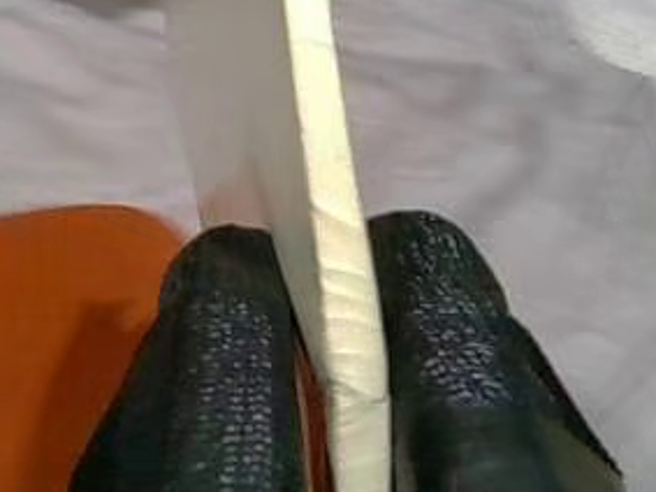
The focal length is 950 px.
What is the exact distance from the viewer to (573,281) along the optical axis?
22.21 inches

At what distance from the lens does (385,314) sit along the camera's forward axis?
74 millimetres

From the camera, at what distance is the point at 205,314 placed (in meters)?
0.071

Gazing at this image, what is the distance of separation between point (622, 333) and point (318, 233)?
0.477 m

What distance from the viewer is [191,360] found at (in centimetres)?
6.8

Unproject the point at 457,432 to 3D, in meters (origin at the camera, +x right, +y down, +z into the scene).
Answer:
(0.008, 0.012, 0.063)

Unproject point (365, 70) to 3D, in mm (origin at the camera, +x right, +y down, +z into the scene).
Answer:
(31, -151, 805)

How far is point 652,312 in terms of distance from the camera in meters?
0.538

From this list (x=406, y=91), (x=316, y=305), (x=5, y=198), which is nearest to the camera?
(x=316, y=305)

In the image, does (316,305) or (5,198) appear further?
(5,198)

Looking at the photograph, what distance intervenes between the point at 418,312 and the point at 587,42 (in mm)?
902

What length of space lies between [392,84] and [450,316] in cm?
73.5

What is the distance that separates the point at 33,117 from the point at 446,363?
692 millimetres

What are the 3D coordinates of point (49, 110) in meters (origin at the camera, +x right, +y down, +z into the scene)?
(-0.220, -0.107, 0.720)

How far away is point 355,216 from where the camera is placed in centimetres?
7.4

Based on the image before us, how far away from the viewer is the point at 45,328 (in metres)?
0.386

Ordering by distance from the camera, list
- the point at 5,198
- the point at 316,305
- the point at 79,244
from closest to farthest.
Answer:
the point at 316,305 < the point at 79,244 < the point at 5,198

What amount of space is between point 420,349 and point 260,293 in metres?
0.013

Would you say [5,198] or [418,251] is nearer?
[418,251]

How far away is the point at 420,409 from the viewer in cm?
6.5

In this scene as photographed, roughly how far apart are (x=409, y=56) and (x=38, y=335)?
530 mm

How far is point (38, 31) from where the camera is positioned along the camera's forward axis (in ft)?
2.667
